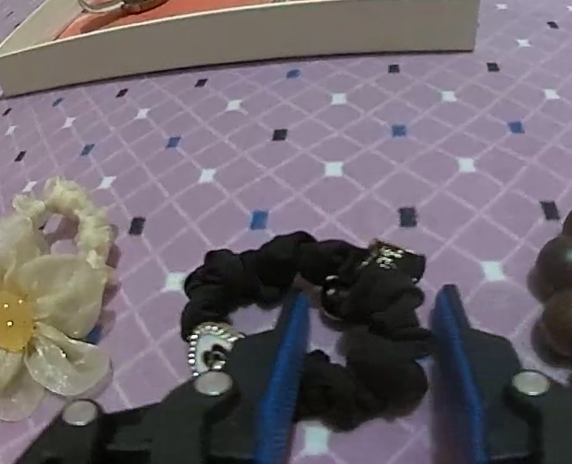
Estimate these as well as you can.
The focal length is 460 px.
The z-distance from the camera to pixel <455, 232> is 145 millimeters.
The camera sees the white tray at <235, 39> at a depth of 234 millimeters.
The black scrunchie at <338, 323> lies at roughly 125 millimeters from the camera.
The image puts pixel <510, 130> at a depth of 175 millimeters.
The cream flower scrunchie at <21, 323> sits 127 millimeters from the camera.
